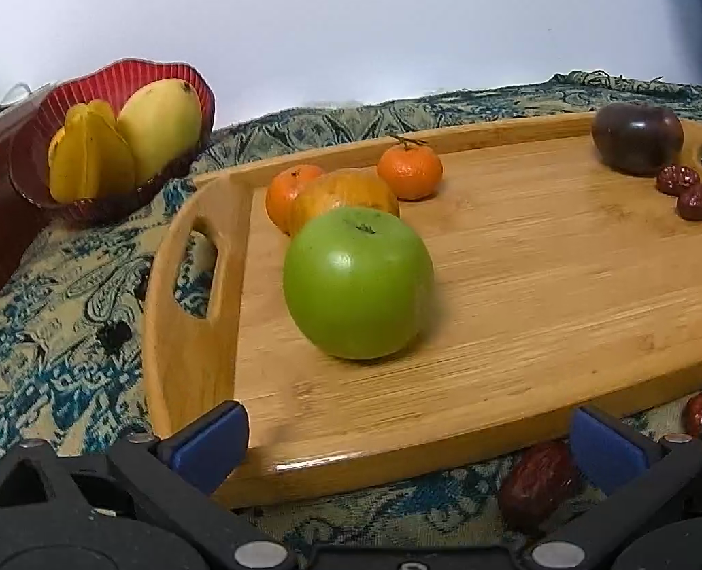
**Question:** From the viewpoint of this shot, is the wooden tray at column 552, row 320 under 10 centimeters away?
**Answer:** No

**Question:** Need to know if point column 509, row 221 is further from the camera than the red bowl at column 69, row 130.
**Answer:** No

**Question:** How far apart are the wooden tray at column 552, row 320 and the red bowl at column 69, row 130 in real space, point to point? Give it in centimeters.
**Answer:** Around 37.4 centimeters.

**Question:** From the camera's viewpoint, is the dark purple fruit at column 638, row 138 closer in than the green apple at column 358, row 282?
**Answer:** No

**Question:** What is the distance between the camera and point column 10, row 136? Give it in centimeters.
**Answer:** Depth: 44.4 centimeters.

